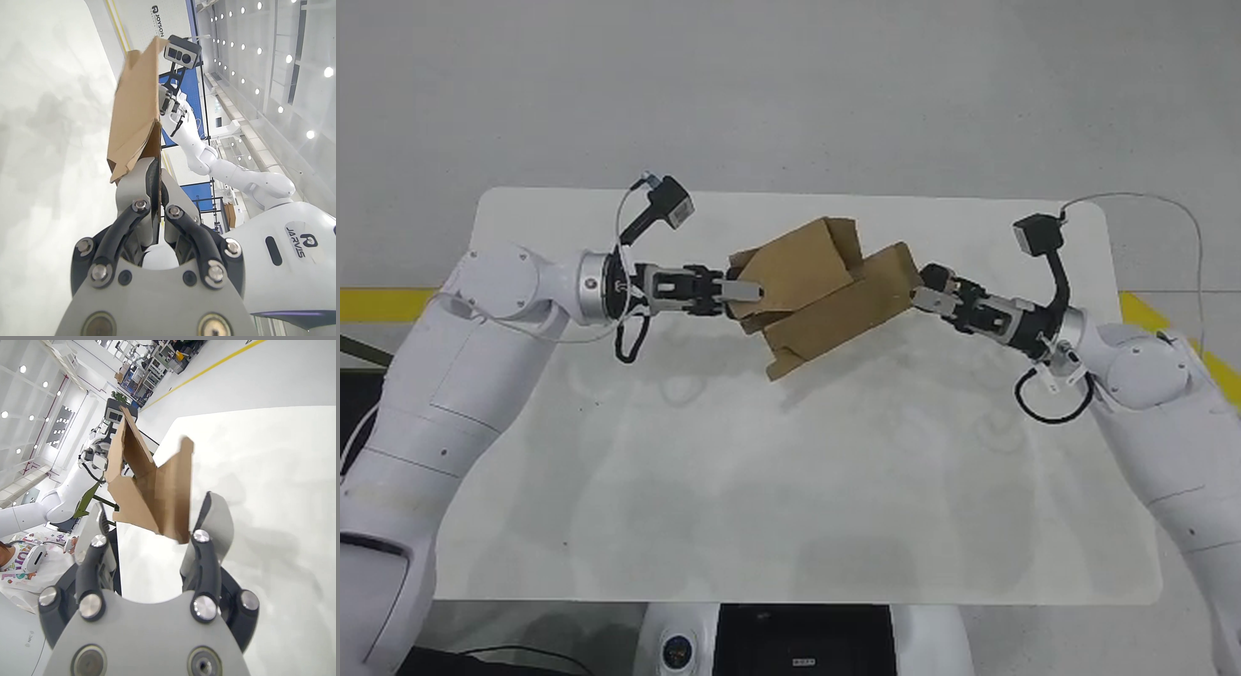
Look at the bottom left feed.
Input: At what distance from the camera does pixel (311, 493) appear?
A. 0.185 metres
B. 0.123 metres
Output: A
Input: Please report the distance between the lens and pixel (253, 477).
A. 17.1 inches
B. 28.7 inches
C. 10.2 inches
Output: C
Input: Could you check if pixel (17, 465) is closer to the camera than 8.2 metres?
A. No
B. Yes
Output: B
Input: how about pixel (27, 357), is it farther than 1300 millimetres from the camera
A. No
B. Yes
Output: B
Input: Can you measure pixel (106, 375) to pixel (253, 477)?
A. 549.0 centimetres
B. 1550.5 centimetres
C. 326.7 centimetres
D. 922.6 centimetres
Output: A
